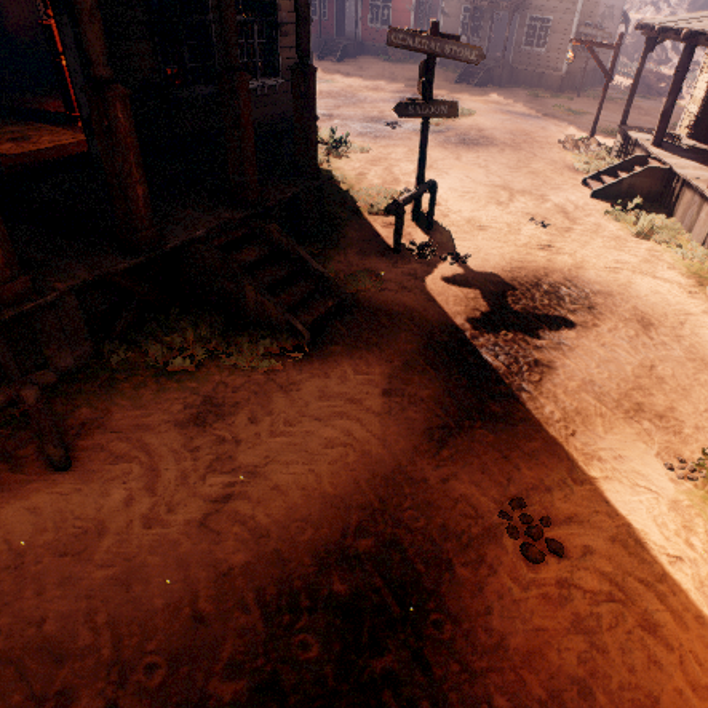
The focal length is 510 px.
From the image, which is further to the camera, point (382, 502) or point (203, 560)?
point (382, 502)

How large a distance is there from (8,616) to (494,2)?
33.7 metres

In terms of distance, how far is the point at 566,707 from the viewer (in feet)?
10.5

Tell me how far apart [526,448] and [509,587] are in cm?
170

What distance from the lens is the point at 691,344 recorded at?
709cm

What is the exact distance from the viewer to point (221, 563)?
4.14 meters

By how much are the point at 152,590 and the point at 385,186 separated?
1057 centimetres

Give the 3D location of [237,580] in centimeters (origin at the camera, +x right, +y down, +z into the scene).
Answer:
(-88, 177, 401)

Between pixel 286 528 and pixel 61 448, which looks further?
pixel 61 448

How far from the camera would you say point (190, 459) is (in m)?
5.06

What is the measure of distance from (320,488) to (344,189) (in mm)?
8839

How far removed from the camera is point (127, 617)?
3.79 metres

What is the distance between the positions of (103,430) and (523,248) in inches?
308

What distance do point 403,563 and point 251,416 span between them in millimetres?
2341

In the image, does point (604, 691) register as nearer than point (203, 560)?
Yes

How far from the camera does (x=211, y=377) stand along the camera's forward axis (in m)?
6.12

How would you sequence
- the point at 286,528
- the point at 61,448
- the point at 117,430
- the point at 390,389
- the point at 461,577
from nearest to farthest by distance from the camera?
the point at 461,577
the point at 286,528
the point at 61,448
the point at 117,430
the point at 390,389

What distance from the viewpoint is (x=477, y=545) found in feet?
13.9

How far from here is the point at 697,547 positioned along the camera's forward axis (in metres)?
4.19

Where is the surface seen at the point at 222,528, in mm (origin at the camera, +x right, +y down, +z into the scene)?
(-1082, 1490, 4417)

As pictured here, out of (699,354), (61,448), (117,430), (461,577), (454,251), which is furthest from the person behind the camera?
(454,251)

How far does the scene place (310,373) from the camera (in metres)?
6.25

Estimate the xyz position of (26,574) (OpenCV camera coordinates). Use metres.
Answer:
(-2.42, 1.67, 4.08)
